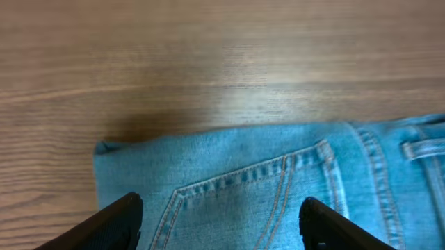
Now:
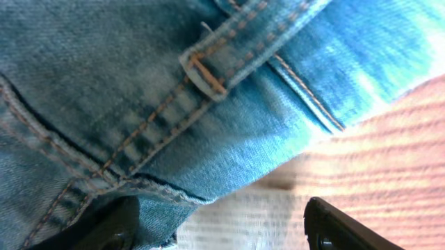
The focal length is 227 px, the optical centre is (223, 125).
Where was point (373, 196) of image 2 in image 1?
out of view
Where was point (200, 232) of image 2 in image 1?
out of view
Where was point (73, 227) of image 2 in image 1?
on the gripper
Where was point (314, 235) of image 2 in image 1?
on the gripper
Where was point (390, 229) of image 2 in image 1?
out of view
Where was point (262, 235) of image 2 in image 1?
out of view
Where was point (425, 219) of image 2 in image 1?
out of view
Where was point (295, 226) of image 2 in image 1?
out of view
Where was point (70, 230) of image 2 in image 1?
on the gripper
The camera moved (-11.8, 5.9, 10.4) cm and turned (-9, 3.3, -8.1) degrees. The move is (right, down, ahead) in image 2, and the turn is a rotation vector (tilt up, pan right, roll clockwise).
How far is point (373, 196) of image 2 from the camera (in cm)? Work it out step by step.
Match in image 1: out of view, so can't triangulate
Depth by eye ≈ 11.2 cm
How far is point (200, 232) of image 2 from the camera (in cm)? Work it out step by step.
Match in image 1: out of view, so can't triangulate
Depth by eye ≈ 10.7 cm
